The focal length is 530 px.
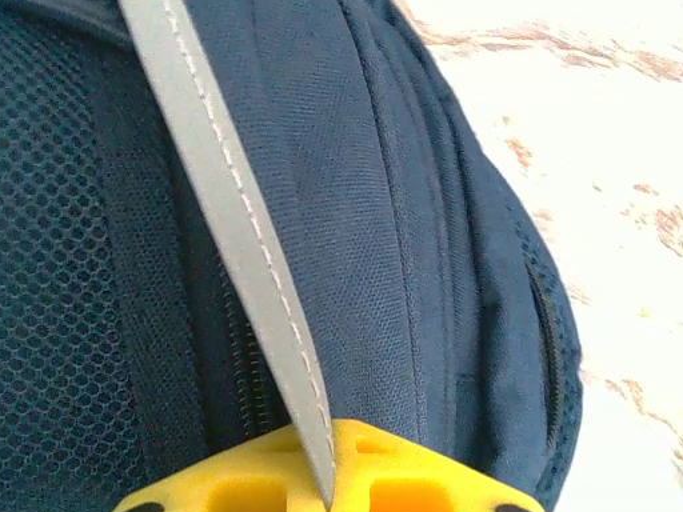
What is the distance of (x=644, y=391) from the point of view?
279mm

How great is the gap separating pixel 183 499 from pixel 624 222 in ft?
0.91

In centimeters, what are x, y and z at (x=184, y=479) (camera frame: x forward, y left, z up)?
(6.9, 2.1, -3.0)

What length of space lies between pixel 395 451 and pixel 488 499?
1.6cm

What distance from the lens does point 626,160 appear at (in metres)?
0.28

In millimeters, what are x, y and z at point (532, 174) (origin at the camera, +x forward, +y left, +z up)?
(255, -92, 40)

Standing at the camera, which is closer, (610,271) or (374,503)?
(374,503)

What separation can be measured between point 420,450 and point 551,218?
0.679ft

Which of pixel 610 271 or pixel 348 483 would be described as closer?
pixel 348 483

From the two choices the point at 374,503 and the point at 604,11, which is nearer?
the point at 374,503

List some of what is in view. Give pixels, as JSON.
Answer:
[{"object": "navy fabric", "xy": [355, 200]}]

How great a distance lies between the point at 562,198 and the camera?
0.858 feet

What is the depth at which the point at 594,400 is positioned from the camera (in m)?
0.26

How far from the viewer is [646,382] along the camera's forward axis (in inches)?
11.03

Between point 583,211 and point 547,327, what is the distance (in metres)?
0.13

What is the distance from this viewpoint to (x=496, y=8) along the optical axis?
25.1 cm

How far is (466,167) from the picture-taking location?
0.15 metres

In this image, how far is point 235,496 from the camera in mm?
71
